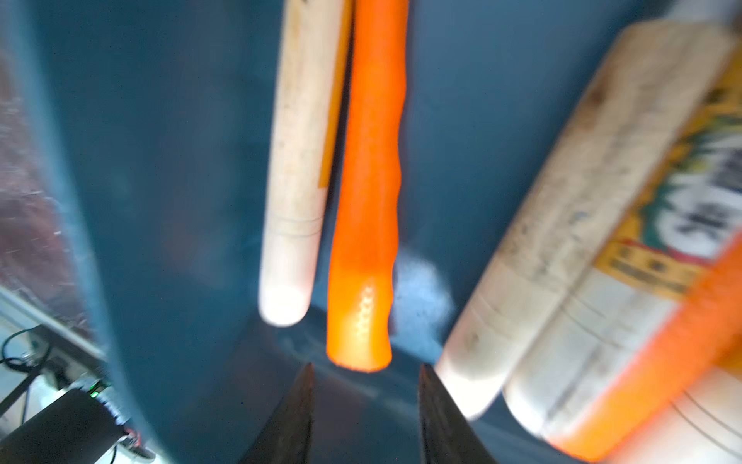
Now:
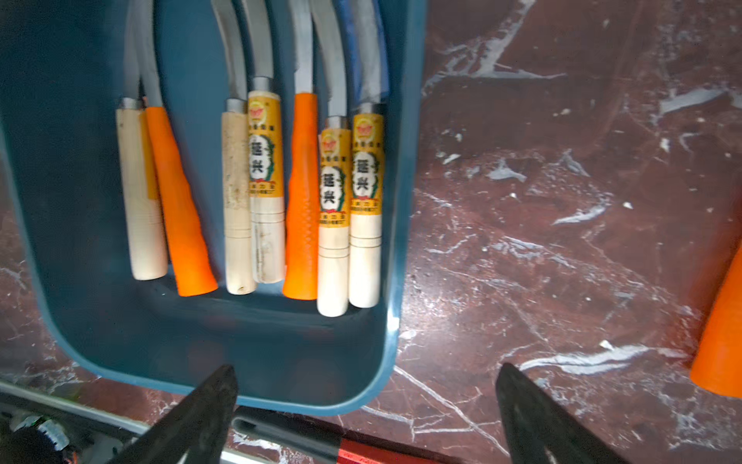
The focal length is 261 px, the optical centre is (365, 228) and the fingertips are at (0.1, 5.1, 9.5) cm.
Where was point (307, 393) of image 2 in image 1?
out of view
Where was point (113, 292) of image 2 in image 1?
[214, 322]
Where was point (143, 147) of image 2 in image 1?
[335, 68]
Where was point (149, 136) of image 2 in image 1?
[348, 40]
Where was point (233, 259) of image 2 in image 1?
[479, 365]
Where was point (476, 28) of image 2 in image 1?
out of view
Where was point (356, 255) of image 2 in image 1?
out of view
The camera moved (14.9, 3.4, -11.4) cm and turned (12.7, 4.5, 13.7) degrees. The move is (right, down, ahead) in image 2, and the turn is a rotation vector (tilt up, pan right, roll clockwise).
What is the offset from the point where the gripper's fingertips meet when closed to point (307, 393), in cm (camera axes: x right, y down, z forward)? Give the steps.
In image 1: out of view, so can't triangulate
Estimated depth: about 16.9 cm
Right of the camera: about -3.7 cm
Down from the camera: about 10.0 cm
Offset = (right, down, depth) - fingertips = (-3.7, 10.0, 16.9) - (0.1, 5.1, 9.5) = (-3.8, 4.9, 7.4) cm
Between the fingers? no
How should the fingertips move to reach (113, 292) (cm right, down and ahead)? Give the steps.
In image 1: (214, 322)
Lens distortion: small
Corrected for the turn = (214, 322) rotated by (-12.7, -4.5, -13.7) degrees = (202, 446)
Parallax in y = 446 - 292 = 154 px
Pixels from centre = 446 - 228 = 218 px
Depth = (focal length * move down - pixels from centre * move ahead) / parallax = (261 * 3.4 - 218 * (-11.4)) / 154 = (887.4 - (-2485.2)) / 154 = 3372.6 / 154 = 21.9 cm
Right of the camera: about -21.3 cm
Down from the camera: about 5.1 cm
Offset = (right, down, depth) - fingertips = (-21.3, 5.1, 21.9) - (0.1, 5.1, 9.5) = (-21.4, 0.0, 12.4) cm
Between the fingers? no
